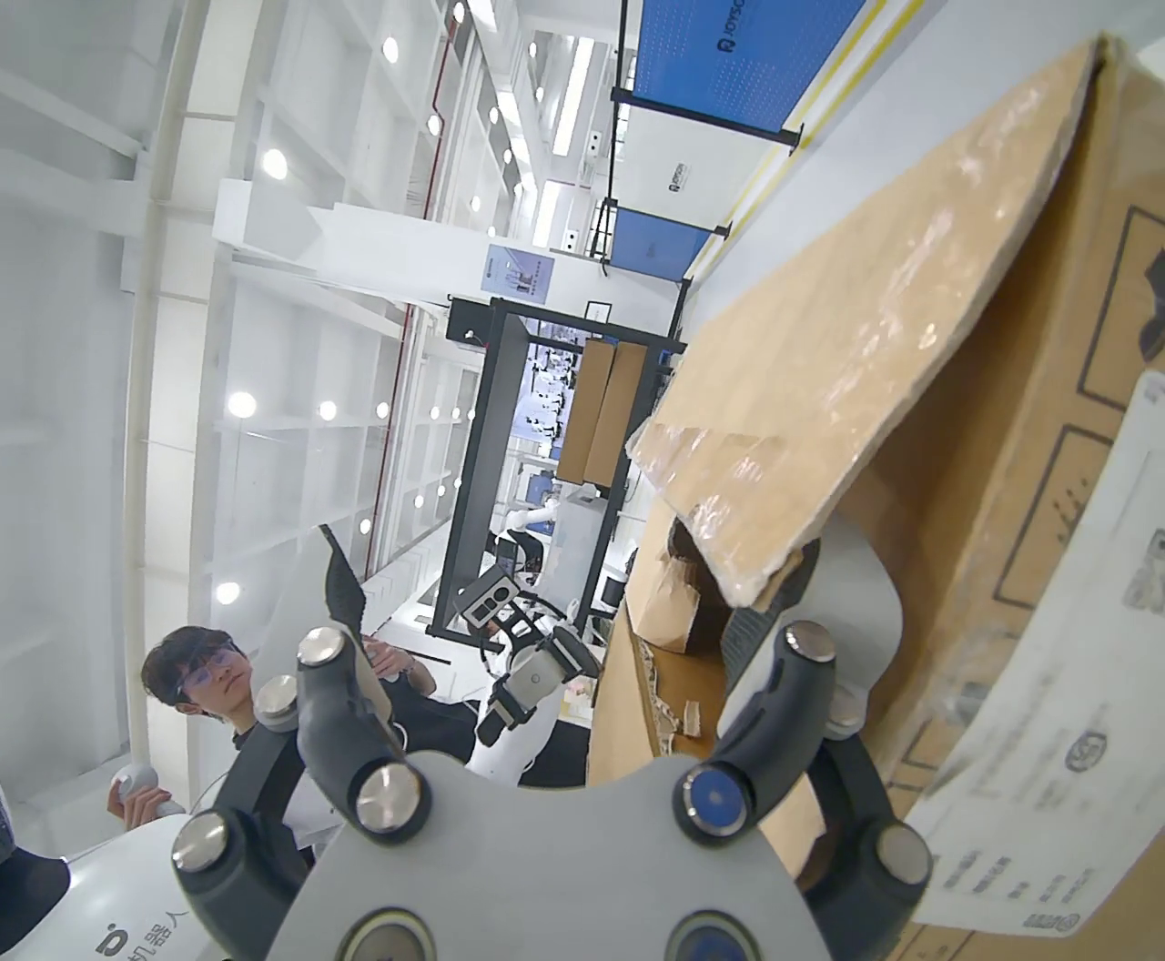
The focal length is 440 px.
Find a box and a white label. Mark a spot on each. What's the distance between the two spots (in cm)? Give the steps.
Box: at (596, 361), depth ≈ 91.3 cm
White label: at (1033, 802), depth ≈ 8.6 cm
Difference in the image plane ≈ 31.2 cm
Depth difference = 91.3 − 8.6 = 82.7 cm
Distance = √(difference in the image plane² + depth difference²) = √(31.2² + 82.7²) = 88.4 cm
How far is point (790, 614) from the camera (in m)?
0.081
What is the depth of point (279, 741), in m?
0.074
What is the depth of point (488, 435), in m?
0.983
